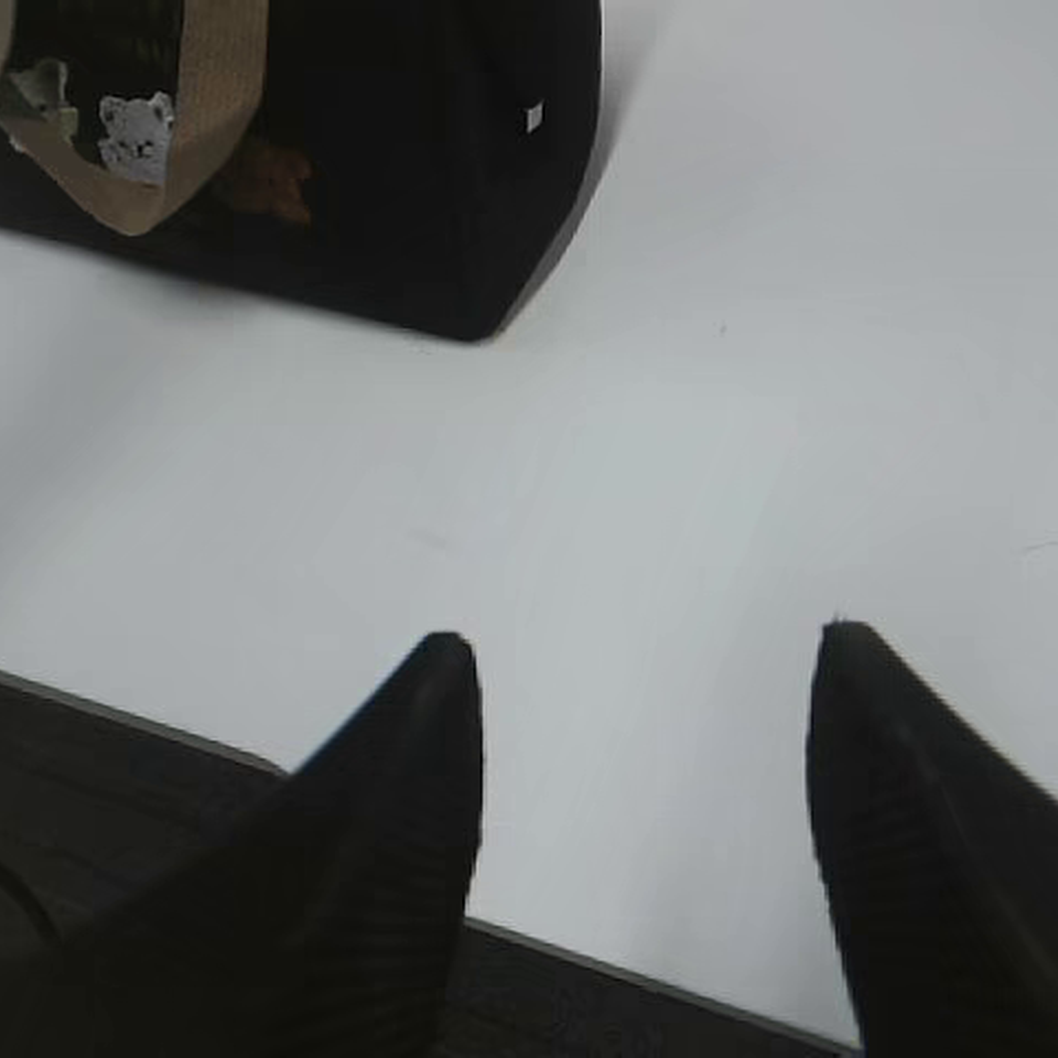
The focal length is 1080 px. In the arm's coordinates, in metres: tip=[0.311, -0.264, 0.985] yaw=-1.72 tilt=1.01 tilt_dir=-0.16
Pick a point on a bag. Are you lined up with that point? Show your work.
Bag: pixel (424, 155)
Going straight down, the gripper lands at: (631, 1017)
Offset right in the image ≈ -0.072 m
Offset up in the image ≈ 0.262 m
Image right, in the arm's axes = (cos(yaw), sin(yaw)) = (cos(-1.72), sin(-1.72)) = (-0.149, -0.989)
Image up, in the arm's axes = (-sin(yaw), cos(yaw)) = (0.989, -0.149)
Move = offset right × image right + offset up × image up = -0.072 × (-0.149, -0.989) + 0.262 × (0.989, -0.149) = (0.270, 0.032) m
Target = tip + move = (0.311, -0.264) + (0.270, 0.032) = (0.581, -0.232) m
Length of the move = √(0.270² + 0.032²) = 0.272 m
Lined up (within 0.02 m)? 0.272 ≥ 0.02, so no
